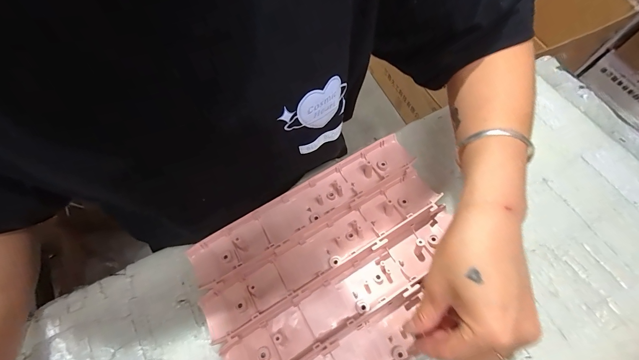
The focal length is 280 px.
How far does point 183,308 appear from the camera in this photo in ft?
0.968

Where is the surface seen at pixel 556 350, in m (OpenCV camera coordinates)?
(0.231, 0.166, 0.278)

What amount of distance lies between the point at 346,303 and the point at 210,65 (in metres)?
0.304

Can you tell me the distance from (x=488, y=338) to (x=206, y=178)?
0.302 meters

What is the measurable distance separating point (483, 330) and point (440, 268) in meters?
0.044

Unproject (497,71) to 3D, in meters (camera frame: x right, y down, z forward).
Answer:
(0.152, -0.092, 0.243)

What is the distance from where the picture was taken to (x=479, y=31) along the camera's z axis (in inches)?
9.25

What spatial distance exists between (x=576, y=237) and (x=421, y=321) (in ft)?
0.756

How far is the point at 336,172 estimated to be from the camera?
34.5 cm

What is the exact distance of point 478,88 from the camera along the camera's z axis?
24.8 centimetres

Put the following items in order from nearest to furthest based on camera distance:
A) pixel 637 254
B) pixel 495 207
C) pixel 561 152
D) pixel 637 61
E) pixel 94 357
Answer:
pixel 495 207, pixel 94 357, pixel 637 254, pixel 561 152, pixel 637 61

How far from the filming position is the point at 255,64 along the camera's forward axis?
335mm

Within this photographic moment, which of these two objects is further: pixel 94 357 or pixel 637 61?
pixel 637 61

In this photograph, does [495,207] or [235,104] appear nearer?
[495,207]

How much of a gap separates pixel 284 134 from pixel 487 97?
215 mm

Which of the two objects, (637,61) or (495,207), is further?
(637,61)

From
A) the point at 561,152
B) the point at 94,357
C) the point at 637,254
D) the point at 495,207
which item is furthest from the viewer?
the point at 561,152

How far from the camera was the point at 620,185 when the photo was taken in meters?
0.342

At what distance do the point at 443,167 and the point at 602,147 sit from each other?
0.685 feet

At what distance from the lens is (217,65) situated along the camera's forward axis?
0.332 m

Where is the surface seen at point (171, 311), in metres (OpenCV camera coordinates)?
(-0.152, 0.136, 0.294)

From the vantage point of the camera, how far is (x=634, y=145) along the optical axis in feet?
1.197

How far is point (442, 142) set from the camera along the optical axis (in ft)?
1.203
